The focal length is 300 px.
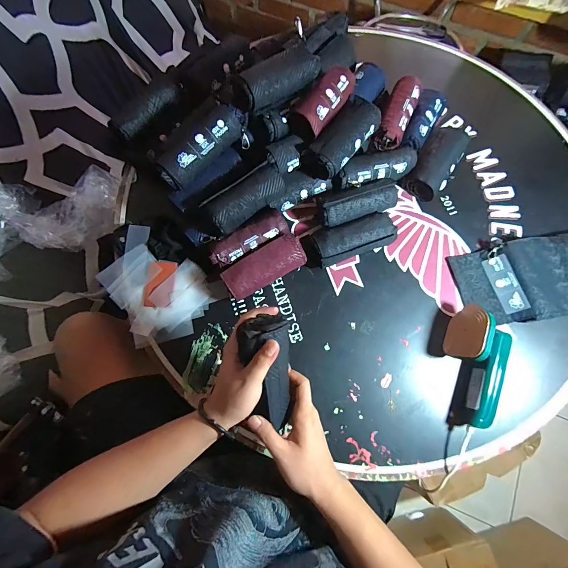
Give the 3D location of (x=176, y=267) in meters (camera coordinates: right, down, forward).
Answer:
(-0.205, -0.030, 0.562)

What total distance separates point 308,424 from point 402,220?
42.3cm

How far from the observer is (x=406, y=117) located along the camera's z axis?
0.555 m

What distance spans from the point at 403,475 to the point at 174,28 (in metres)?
1.462

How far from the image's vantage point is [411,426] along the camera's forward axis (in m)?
0.490

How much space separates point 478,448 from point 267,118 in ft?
2.132

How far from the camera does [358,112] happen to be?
20.45 inches

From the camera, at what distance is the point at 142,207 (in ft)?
1.999

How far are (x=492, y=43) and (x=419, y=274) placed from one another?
3.282ft

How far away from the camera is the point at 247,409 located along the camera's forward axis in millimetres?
356

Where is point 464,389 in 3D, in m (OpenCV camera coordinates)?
(0.299, 0.175, 0.491)

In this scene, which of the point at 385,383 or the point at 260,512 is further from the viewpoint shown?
the point at 385,383

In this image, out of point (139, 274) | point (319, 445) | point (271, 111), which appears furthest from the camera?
point (139, 274)

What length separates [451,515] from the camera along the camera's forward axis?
839mm

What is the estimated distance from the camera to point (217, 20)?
1300 mm

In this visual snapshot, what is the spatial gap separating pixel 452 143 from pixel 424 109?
0.089m

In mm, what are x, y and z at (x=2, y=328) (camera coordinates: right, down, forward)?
(-897, 141, 943)

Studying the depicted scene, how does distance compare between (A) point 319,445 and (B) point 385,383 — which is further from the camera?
(B) point 385,383

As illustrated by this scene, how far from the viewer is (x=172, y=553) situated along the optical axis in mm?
262

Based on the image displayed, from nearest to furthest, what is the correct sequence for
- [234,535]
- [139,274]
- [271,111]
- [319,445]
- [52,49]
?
[234,535] → [319,445] → [271,111] → [139,274] → [52,49]

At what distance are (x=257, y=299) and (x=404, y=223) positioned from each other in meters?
0.327

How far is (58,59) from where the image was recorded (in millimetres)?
925

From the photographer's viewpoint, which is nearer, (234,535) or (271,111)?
(234,535)
